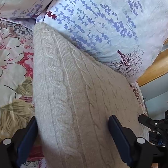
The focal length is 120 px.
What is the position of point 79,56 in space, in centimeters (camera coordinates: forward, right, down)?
(15.4, -0.6, -3.6)

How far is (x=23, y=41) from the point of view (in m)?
0.144

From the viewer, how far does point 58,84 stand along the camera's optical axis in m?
0.105

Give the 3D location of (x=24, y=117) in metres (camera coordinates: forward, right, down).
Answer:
(0.106, -0.061, 0.034)

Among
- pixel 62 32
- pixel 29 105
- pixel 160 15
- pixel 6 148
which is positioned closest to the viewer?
pixel 6 148

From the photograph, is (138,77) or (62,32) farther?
(138,77)

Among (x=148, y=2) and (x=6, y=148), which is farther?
(x=148, y=2)

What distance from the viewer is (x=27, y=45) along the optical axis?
5.82 inches

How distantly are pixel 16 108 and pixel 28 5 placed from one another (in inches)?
5.48

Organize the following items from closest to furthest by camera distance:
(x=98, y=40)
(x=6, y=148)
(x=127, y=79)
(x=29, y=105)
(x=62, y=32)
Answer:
(x=6, y=148) → (x=29, y=105) → (x=62, y=32) → (x=98, y=40) → (x=127, y=79)

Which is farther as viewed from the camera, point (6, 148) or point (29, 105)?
point (29, 105)

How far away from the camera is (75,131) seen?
0.089 m

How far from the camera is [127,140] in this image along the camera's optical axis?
79mm

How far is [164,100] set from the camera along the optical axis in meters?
4.255

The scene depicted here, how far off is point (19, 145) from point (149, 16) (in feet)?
1.033

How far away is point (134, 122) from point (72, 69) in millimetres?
150

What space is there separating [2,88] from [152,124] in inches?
9.90

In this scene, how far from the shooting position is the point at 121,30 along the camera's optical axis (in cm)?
20.2

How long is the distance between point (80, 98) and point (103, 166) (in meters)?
0.069

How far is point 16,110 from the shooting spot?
0.339 feet

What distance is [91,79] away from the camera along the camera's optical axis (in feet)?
0.467

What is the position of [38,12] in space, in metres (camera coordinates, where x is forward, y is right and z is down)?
(0.153, -0.071, -0.114)

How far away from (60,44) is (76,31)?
0.051m
